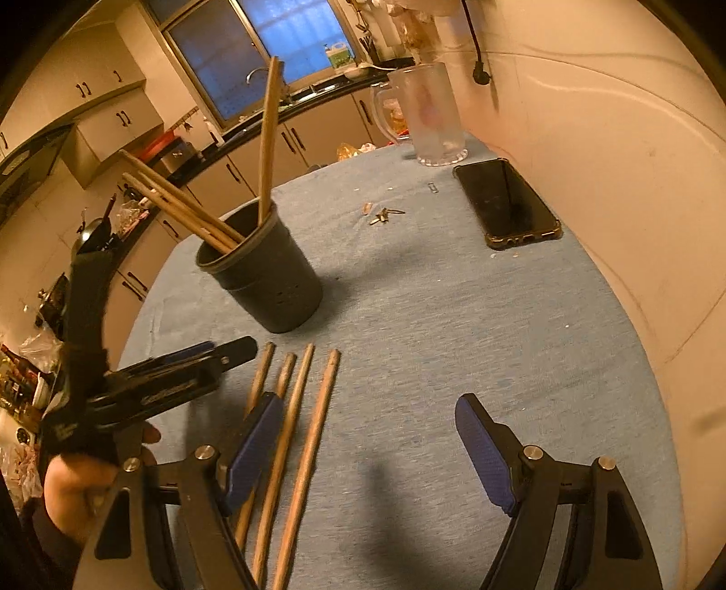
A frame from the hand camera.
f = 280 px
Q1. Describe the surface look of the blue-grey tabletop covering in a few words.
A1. Fine, streaky, fabric-like texture

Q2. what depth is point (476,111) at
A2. around 21.4 inches

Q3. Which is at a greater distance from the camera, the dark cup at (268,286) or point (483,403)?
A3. the dark cup at (268,286)

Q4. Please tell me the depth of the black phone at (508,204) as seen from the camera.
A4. around 9.3 inches

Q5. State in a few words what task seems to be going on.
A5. Putting wooden sticks into a cup

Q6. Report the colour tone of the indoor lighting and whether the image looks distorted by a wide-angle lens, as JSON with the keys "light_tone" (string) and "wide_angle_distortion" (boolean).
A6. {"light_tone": "warm", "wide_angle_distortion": true}

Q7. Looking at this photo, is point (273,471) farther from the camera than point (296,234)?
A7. no

